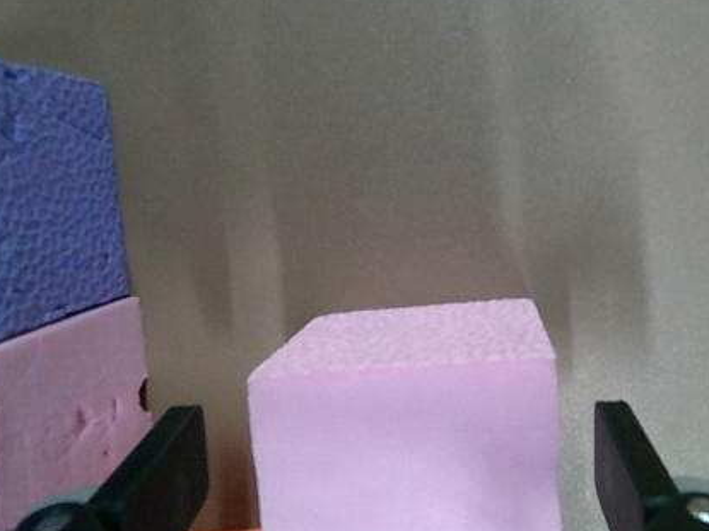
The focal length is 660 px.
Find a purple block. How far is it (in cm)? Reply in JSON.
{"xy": [404, 424], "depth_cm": 12.4}
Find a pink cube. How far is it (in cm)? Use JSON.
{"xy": [17, 422], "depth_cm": 13.6}
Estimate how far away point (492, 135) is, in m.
0.184
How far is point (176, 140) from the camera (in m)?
0.190
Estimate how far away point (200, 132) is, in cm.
18.9
